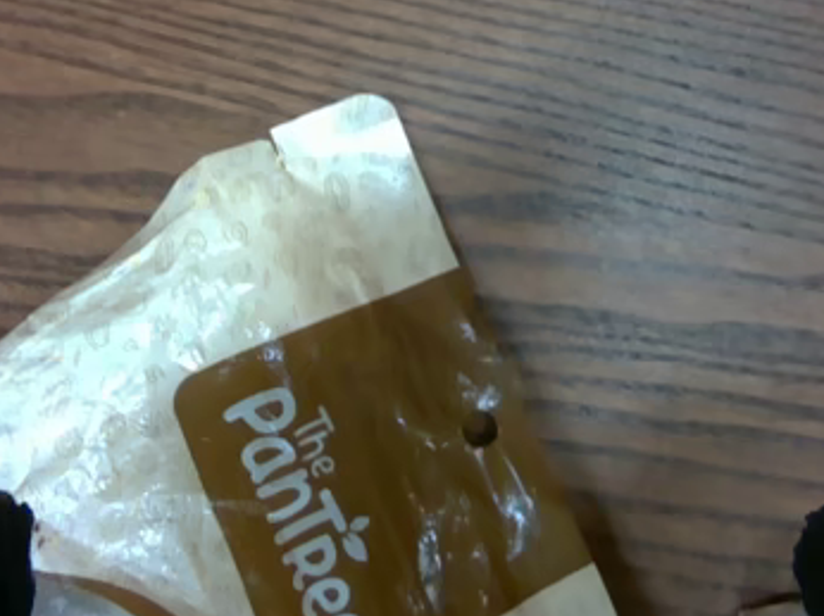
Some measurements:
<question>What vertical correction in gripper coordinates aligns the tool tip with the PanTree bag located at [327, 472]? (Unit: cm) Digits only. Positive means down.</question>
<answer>3.2</answer>
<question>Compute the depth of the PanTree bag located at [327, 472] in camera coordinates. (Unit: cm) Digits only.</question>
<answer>15.4</answer>
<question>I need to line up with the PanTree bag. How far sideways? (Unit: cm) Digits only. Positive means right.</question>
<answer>-2.2</answer>
